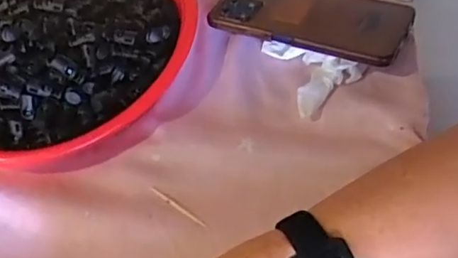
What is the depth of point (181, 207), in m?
0.385
